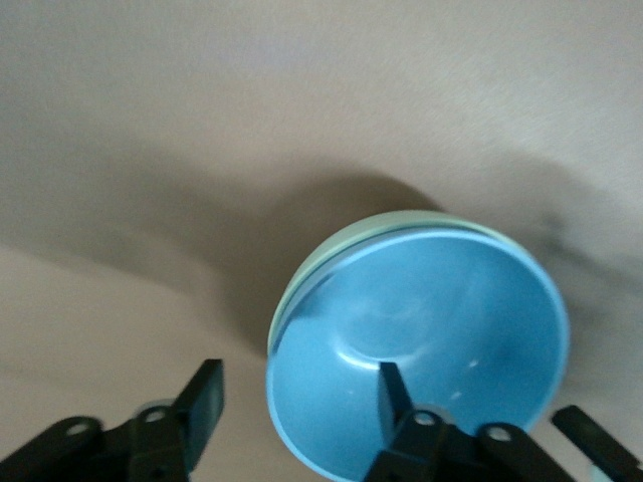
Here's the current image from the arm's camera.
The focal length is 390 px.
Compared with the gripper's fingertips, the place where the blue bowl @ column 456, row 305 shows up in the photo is higher.
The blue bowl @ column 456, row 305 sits 10.3 centimeters from the gripper's fingertips.
